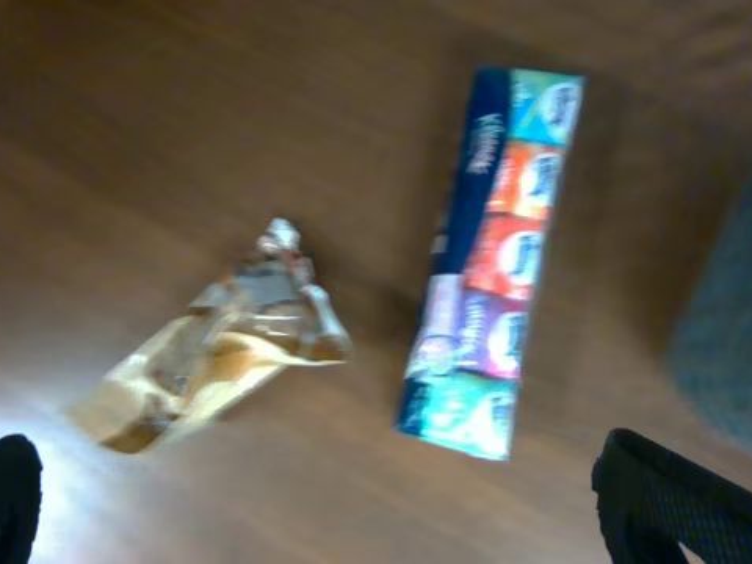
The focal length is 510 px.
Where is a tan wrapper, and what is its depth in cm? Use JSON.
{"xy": [257, 326], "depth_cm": 36.6}
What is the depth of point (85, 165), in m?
0.461
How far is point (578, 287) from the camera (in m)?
0.388
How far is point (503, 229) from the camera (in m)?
0.344
